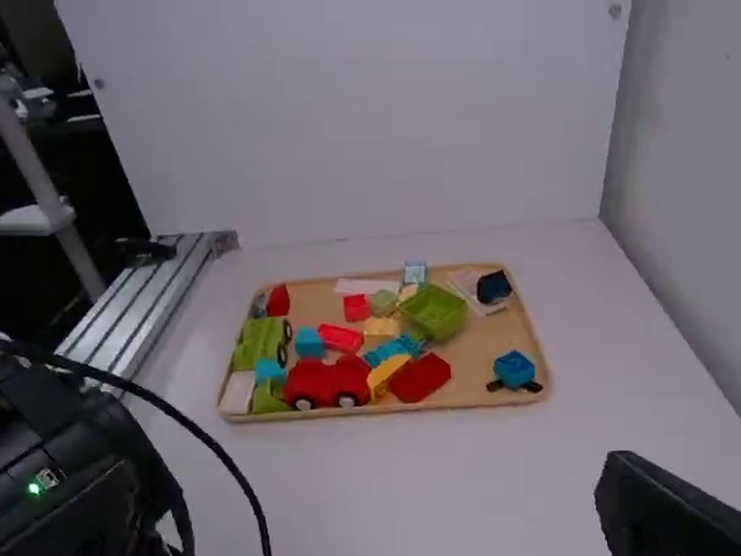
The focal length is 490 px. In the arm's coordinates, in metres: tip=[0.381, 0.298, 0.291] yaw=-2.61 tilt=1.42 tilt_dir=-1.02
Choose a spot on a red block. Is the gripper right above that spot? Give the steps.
Red block: pixel (420, 378)
Going straight down, the gripper lands: below the image
Offset right in the image: about 0.024 m
Offset up in the image: about 0.336 m
Image right, in the arm's axes = (cos(yaw), sin(yaw)) = (cos(-2.61), sin(-2.61)) = (-0.862, -0.507)
Image up, in the arm's axes = (-sin(yaw), cos(yaw)) = (0.507, -0.862)
Move = offset right * image right + offset up * image up = 0.024 * (-0.862, -0.507) + 0.336 * (0.507, -0.862) = (0.150, -0.302) m
New position = tip + move = (0.381, 0.298) + (0.150, -0.302) = (0.531, -0.004) m
Length of the move = sqrt(0.150^2 + (-0.302)^2) = 0.337 m
Lined up (within 0.02 m)? 0.337 >= 0.02, so no
